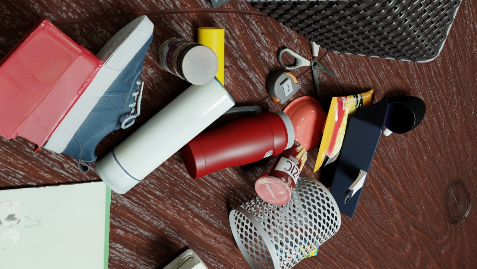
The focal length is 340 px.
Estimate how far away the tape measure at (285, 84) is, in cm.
66.2
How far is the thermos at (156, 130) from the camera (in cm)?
53.2
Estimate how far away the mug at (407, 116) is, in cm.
87.3
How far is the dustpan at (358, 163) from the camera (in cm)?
75.5
